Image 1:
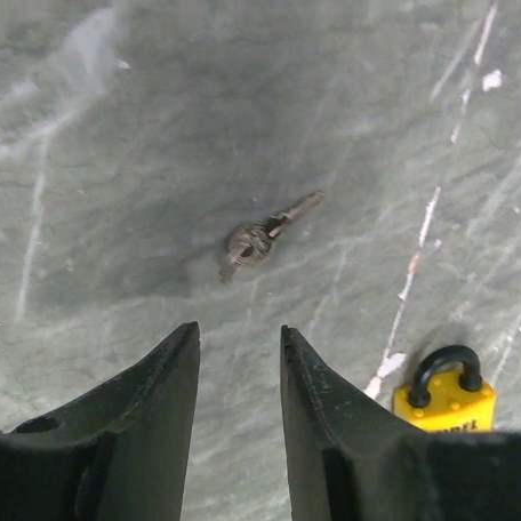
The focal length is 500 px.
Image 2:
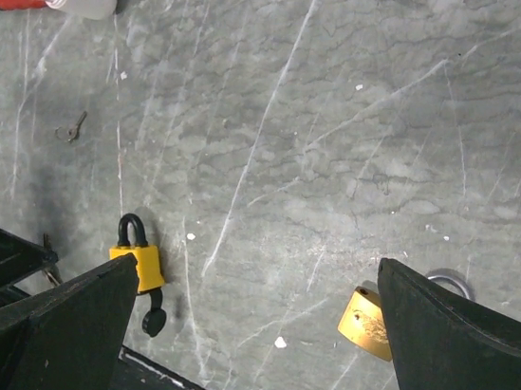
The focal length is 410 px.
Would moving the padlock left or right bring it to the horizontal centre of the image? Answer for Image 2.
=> right
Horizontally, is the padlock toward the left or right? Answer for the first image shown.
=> right
